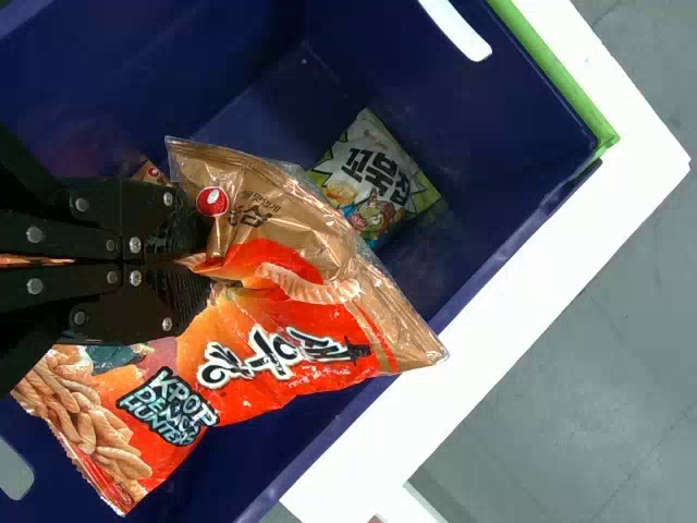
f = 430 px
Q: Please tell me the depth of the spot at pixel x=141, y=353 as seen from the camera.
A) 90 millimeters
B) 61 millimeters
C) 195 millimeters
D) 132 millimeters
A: D)
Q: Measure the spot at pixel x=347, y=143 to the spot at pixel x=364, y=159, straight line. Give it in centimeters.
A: 1.7 centimeters
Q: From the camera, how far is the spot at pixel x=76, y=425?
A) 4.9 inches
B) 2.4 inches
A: A)
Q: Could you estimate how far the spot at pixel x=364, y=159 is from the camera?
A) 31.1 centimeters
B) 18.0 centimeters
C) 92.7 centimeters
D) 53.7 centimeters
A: A)
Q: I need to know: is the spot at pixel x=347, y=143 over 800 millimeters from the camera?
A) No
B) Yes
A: A)
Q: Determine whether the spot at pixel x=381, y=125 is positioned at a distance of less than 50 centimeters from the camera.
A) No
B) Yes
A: B)
